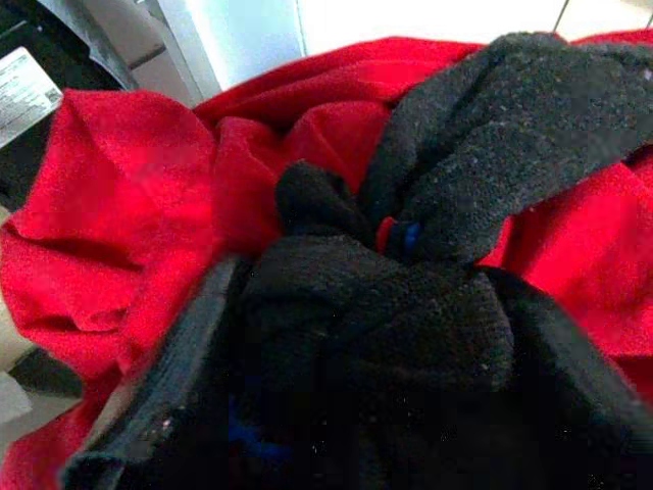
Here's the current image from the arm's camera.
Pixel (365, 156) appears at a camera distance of 4.0 in.
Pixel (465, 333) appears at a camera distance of 2.5 in.
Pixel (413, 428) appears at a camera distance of 2.5 in.
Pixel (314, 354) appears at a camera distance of 2.5 in.
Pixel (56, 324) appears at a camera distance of 4.4 in.
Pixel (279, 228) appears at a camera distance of 3.7 in.
